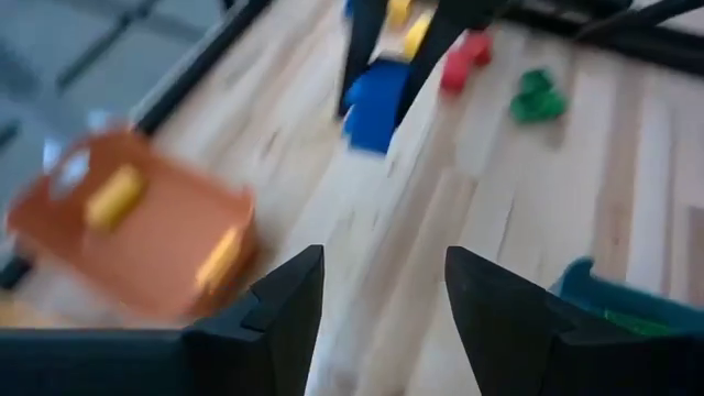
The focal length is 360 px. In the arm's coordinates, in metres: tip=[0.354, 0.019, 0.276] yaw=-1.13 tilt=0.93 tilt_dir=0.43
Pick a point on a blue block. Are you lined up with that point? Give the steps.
Blue block: at (372, 97)
Where the gripper would land if lowered straight down: (362, 379)
Gap right in the image: about -0.002 m
Gap up in the image: about 0.088 m
Image right, in the arm's axes = (cos(yaw), sin(yaw)) = (cos(-1.13), sin(-1.13)) = (0.427, -0.904)
Image up, in the arm's axes = (-sin(yaw), cos(yaw)) = (0.904, 0.427)
Move = gap right * image right + gap up * image up = -0.002 * (0.427, -0.904) + 0.088 * (0.904, 0.427) = (0.079, 0.039) m
New position = tip + move = (0.354, 0.019) + (0.079, 0.039) = (0.433, 0.058) m
Distance to move = sqrt(0.079^2 + 0.039^2) = 0.088 m
Lined up (within 0.02 m)? 0.088 >= 0.02, so no
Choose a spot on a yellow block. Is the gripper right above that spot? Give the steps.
Yellow block: at (113, 199)
Where the gripper would land if lowered straight down: (362, 379)
Gap right in the image: about -0.269 m
Gap up in the image: about 0.169 m
Image right, in the arm's axes = (cos(yaw), sin(yaw)) = (cos(-1.13), sin(-1.13)) = (0.427, -0.904)
Image up, in the arm's axes = (-sin(yaw), cos(yaw)) = (0.904, 0.427)
Move = gap right * image right + gap up * image up = -0.269 * (0.427, -0.904) + 0.169 * (0.904, 0.427) = (0.038, 0.315) m
New position = tip + move = (0.354, 0.019) + (0.038, 0.315) = (0.392, 0.334) m
Distance to move = sqrt(0.038^2 + 0.315^2) = 0.317 m
Lined up (within 0.02 m)? 0.317 >= 0.02, so no
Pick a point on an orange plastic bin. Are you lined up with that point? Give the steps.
Orange plastic bin: at (140, 262)
Where the gripper would land if lowered straight down: (362, 379)
Gap right in the image: about -0.237 m
Gap up in the image: about 0.110 m
Image right, in the arm's axes = (cos(yaw), sin(yaw)) = (cos(-1.13), sin(-1.13)) = (0.427, -0.904)
Image up, in the arm's axes = (-sin(yaw), cos(yaw)) = (0.904, 0.427)
Move = gap right * image right + gap up * image up = -0.237 * (0.427, -0.904) + 0.110 * (0.904, 0.427) = (-0.002, 0.261) m
New position = tip + move = (0.354, 0.019) + (-0.002, 0.261) = (0.352, 0.280) m
Distance to move = sqrt((-0.002)^2 + 0.261^2) = 0.261 m
Lined up (within 0.02 m)? 0.261 >= 0.02, so no
